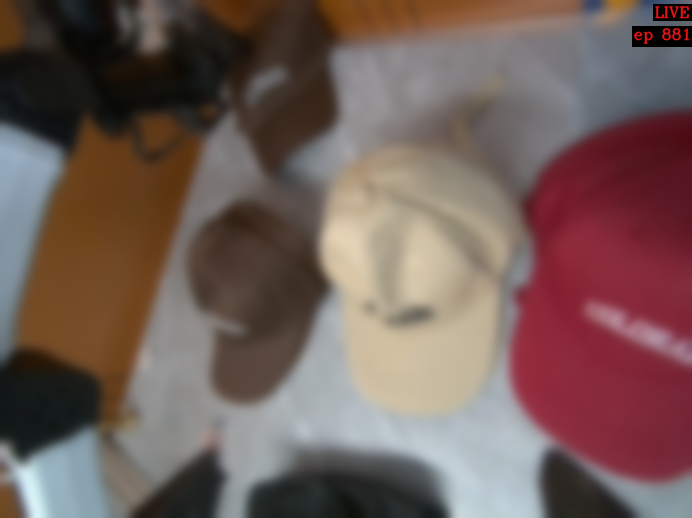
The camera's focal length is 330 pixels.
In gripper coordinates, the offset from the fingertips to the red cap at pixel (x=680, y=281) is 17.5cm right, 0.3cm up and 11.1cm forward.
